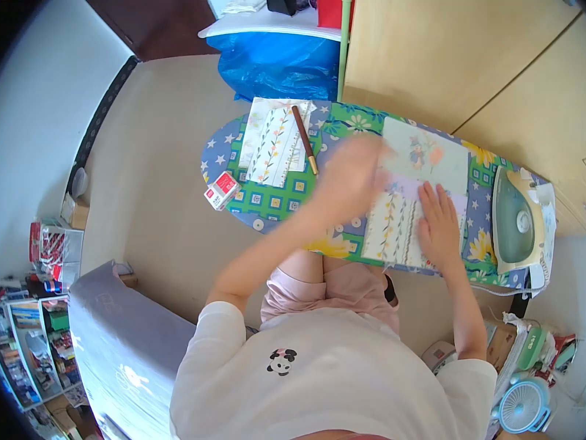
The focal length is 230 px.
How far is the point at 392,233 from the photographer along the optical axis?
36.8cm

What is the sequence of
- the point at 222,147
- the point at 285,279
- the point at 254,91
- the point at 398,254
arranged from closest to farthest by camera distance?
the point at 398,254 → the point at 222,147 → the point at 285,279 → the point at 254,91

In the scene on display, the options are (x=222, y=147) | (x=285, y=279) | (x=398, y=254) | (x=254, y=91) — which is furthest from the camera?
(x=254, y=91)

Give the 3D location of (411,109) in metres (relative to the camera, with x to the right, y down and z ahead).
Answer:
(0.268, -0.260, 0.423)

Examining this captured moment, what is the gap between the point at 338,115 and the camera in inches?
15.45

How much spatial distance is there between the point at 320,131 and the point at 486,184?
0.38 m

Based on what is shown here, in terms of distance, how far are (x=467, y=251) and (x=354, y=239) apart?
0.811 feet

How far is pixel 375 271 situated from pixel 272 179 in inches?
19.66

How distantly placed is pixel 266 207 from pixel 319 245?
112mm

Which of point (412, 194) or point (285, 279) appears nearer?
point (412, 194)

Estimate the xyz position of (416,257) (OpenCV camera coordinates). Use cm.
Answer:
(22.1, 6.6, 35.8)

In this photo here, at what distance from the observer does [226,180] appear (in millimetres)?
372

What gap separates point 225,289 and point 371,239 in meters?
0.26

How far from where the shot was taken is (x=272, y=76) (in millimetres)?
656

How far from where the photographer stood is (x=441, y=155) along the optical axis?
36.8 centimetres

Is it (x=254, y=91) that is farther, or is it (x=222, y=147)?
(x=254, y=91)

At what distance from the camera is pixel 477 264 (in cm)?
33.9

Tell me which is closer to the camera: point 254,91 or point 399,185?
point 399,185

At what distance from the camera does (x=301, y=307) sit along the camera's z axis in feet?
1.63

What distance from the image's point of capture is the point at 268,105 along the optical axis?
1.305 feet

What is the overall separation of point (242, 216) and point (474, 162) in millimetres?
489

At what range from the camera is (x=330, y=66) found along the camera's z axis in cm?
60.6

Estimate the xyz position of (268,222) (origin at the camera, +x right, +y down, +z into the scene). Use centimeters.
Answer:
(-4.2, 0.4, 38.8)
